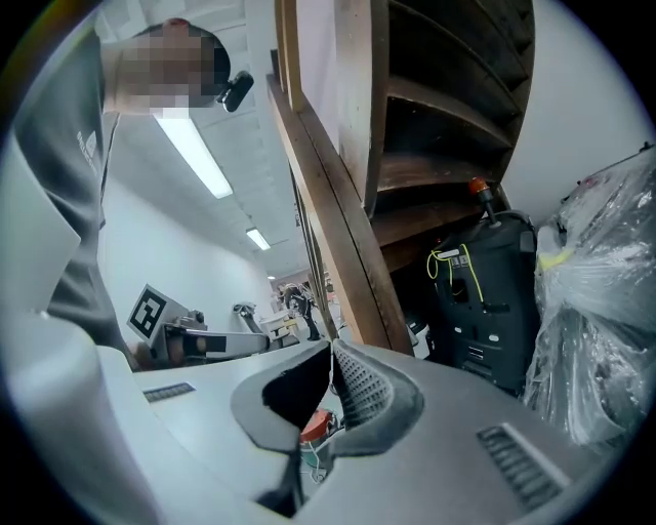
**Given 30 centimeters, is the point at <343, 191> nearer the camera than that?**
No

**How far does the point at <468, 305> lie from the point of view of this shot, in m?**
0.632 meters

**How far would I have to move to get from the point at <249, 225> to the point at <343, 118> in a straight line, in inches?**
116.1 inches

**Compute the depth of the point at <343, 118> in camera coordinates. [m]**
0.394 meters

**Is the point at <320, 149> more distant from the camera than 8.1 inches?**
Yes

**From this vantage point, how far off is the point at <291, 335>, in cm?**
220.0 centimeters

